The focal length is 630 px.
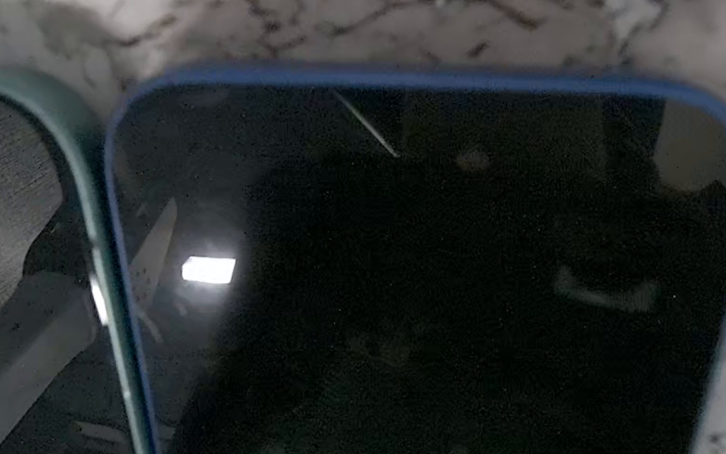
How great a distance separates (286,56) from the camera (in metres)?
0.075

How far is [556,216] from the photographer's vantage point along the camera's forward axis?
2.69 inches

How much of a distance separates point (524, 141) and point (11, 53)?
6.6 centimetres

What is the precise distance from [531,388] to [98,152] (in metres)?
0.060

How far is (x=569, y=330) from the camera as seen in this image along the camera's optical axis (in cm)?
7.3

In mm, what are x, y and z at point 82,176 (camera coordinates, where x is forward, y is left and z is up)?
(76, 35, 6)

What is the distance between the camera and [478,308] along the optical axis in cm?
7.3

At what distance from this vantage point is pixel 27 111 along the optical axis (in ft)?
0.242

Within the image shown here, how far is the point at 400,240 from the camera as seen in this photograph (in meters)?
0.072

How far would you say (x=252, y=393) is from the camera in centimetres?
8.2

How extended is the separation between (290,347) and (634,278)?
41 mm

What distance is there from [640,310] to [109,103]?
69 mm

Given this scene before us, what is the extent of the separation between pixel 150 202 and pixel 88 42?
0.022m

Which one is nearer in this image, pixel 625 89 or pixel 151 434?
pixel 625 89

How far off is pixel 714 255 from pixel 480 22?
34mm

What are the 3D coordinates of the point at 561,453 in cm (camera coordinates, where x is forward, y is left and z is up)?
(7.9, -2.5, -2.7)

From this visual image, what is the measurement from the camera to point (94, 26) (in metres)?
0.078

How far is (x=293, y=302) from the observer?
0.250 feet

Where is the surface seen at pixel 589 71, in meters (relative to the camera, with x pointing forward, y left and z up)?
(0.071, -0.025, 0.016)
